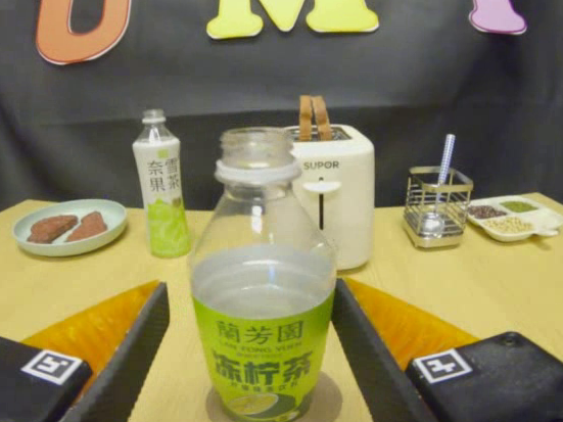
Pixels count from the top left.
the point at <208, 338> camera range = 14.3 cm.
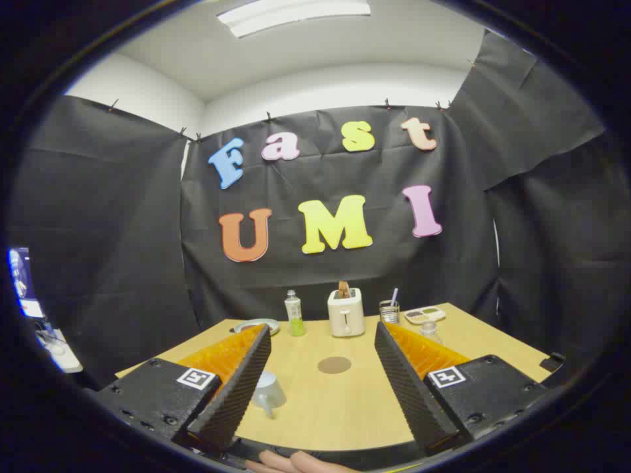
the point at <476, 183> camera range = 91.0 cm.
